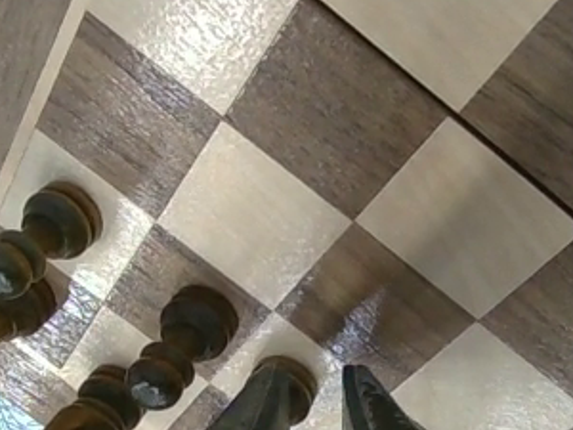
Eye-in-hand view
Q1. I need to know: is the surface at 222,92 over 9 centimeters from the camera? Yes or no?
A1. yes

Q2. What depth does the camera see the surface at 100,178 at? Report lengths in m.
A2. Close to 0.157 meters.

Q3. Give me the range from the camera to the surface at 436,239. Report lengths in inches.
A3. About 5.4 inches from the camera.

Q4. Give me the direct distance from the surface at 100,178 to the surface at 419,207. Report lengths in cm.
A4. Approximately 6.6 centimeters.

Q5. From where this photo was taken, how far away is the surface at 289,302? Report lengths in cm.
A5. About 15.5 centimeters from the camera.

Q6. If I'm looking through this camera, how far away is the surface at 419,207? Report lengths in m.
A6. Estimated at 0.135 meters.

